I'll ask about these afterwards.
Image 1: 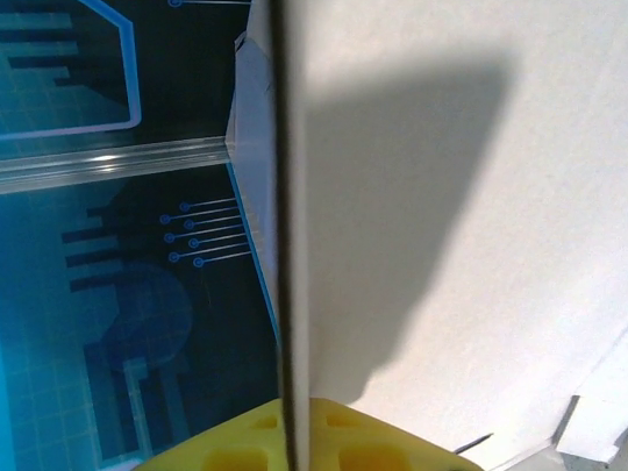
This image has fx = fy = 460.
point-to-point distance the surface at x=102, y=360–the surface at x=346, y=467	0.723 meters.
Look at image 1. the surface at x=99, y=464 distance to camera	0.635 meters.
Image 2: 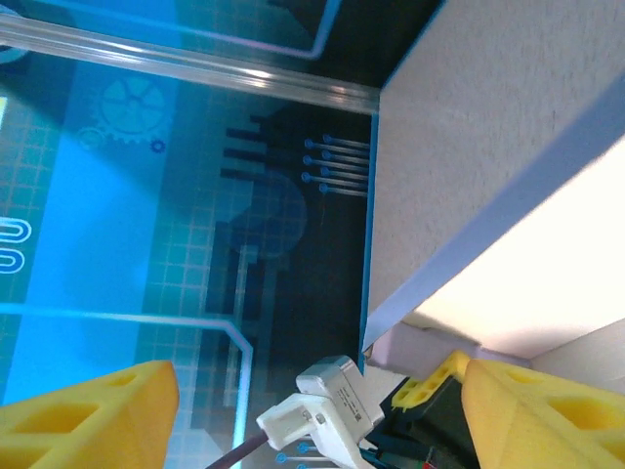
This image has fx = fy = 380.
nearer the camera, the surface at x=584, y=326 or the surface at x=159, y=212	The surface at x=584, y=326.
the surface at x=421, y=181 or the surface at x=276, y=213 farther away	The surface at x=276, y=213.
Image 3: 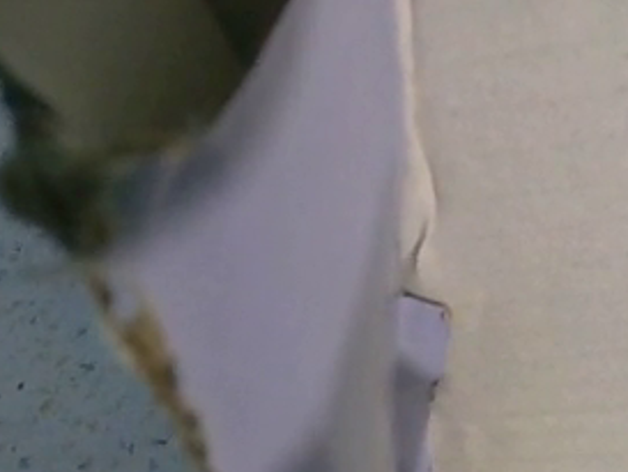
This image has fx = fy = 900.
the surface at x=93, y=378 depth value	0.187 meters.
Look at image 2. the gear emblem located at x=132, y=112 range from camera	0.741 meters.
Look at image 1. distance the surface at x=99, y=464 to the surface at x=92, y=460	0.012 meters.
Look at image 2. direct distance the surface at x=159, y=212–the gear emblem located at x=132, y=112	0.207 meters.
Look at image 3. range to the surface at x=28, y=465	0.179 meters.
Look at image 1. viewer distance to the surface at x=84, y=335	0.695 meters.
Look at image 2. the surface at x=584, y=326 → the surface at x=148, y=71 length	0.817 meters.
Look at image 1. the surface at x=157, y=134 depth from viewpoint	0.804 meters.
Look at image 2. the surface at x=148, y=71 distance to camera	0.757 meters.
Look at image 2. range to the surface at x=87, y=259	0.681 meters.
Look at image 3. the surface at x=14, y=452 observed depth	0.181 meters.
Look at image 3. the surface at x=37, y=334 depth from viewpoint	0.197 meters.
